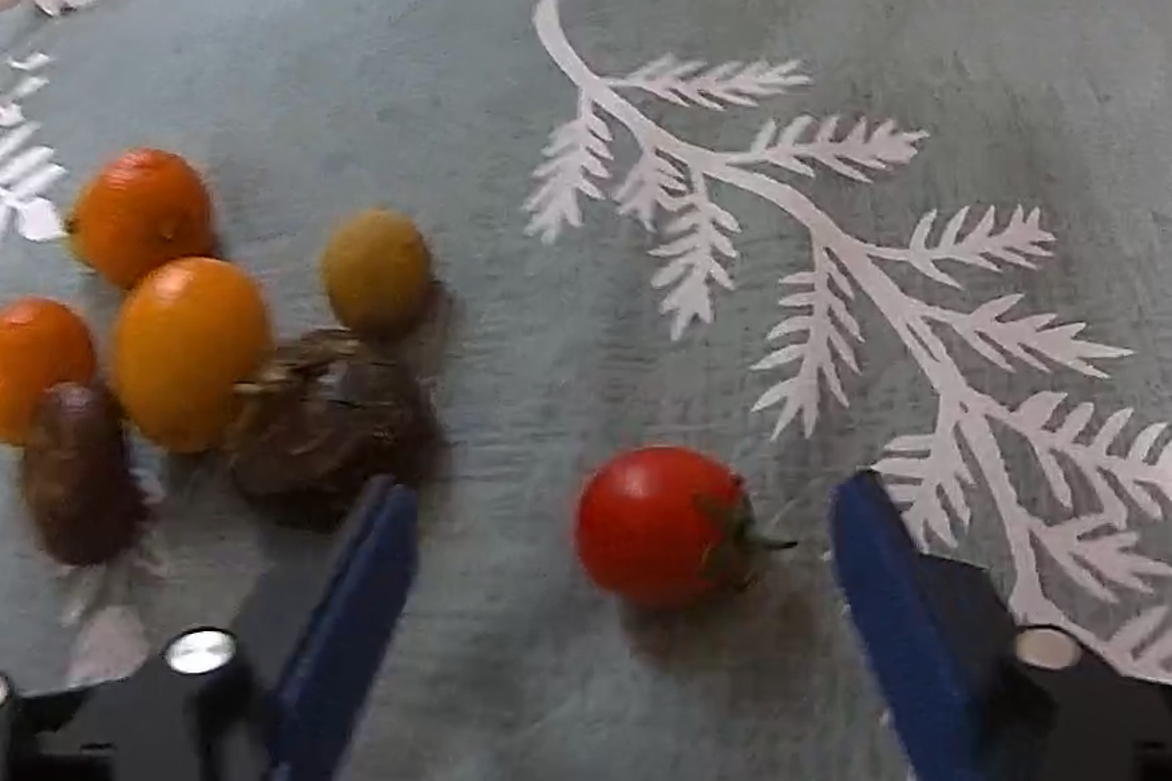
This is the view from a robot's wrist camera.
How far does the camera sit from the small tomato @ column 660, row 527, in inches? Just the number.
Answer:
4.6
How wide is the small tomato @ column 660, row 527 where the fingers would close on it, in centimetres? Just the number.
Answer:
2.8
